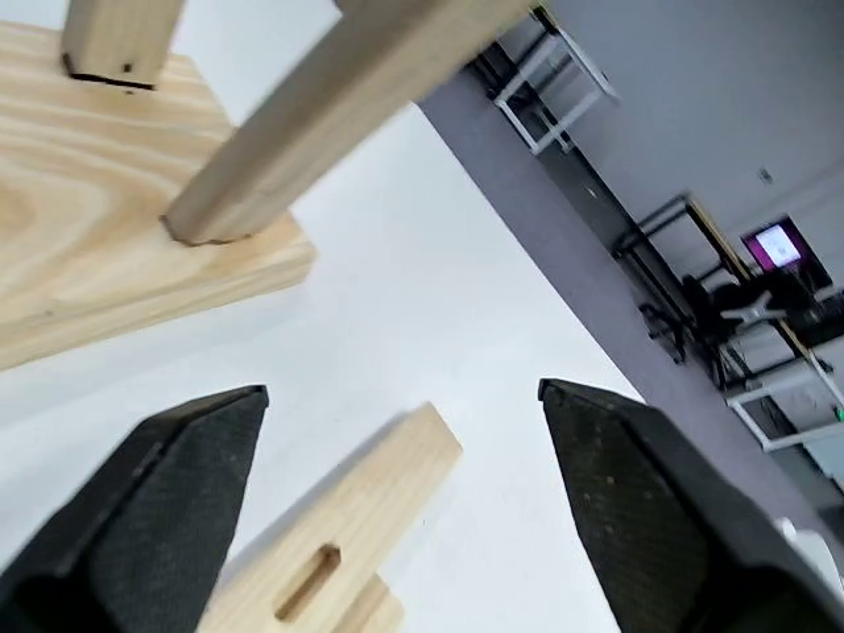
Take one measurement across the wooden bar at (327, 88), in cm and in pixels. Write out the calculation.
Real size ≈ 3.2 cm
Opposite edges: (303, 59), (366, 135)
Size in pixels = √((366 − 303)² + (135 − 59)²) = 99 px
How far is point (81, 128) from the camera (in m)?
0.162
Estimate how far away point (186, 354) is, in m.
0.177
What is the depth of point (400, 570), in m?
0.189
